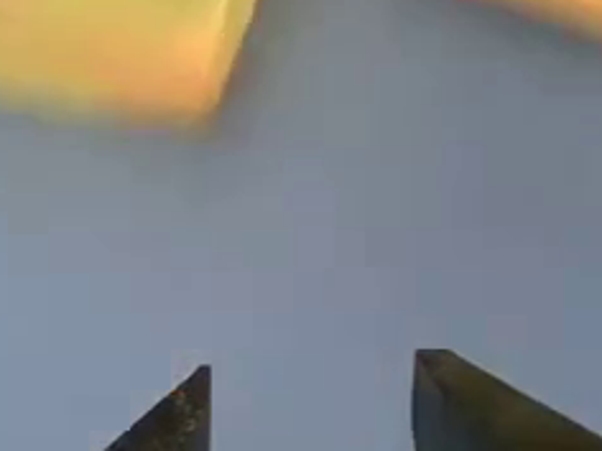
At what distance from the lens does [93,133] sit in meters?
0.310

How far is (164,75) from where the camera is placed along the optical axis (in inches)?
11.17

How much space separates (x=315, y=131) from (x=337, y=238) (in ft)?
0.151

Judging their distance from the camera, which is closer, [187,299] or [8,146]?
[187,299]

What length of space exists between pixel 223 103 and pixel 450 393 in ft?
0.791

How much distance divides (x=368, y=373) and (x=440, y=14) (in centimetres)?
15.7

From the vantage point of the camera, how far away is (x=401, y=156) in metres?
0.311

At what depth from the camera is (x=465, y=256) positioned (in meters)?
0.293

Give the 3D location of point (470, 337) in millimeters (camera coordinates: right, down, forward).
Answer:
(55, 37, 278)

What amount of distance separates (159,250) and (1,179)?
6.8 cm

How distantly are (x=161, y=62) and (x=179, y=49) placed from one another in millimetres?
12

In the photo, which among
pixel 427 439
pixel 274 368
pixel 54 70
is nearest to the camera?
pixel 427 439

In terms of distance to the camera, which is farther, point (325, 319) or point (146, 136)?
point (146, 136)

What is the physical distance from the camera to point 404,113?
12.61 inches

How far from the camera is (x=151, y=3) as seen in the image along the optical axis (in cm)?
34.1

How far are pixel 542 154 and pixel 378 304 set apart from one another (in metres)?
0.087

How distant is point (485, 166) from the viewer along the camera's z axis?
1.018ft

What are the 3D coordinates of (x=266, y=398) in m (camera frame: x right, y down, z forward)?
(-0.012, 0.056, 0.264)

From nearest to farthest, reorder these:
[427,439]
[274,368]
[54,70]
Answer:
[427,439]
[274,368]
[54,70]

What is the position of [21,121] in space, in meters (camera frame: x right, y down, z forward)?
(-0.109, -0.041, 0.312)

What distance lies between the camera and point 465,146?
1.031 ft

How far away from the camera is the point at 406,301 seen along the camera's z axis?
0.283m

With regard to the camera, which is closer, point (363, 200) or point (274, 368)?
point (274, 368)
